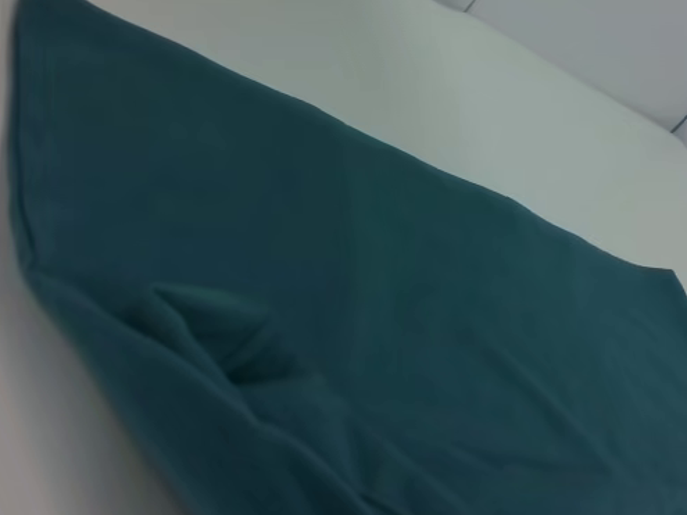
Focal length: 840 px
Which is closest to the camera between pixel <665, 505> and pixel <138, 408>?
[A] pixel <665, 505>
[B] pixel <138, 408>
[B]
Which is closest to the camera between pixel <607, 499> and pixel <182, 493>?
[A] pixel <182, 493>
[B] pixel <607, 499>
[A]
Which is closest to the camera between pixel <52, 433> and pixel <286, 332>?
[A] pixel <286, 332>
[B] pixel <52, 433>
[B]
Estimate the distance between the camera and pixel <337, 82>.
[A] 0.58 m
[B] 1.15 m
[C] 4.52 m
[D] 2.27 m
[A]
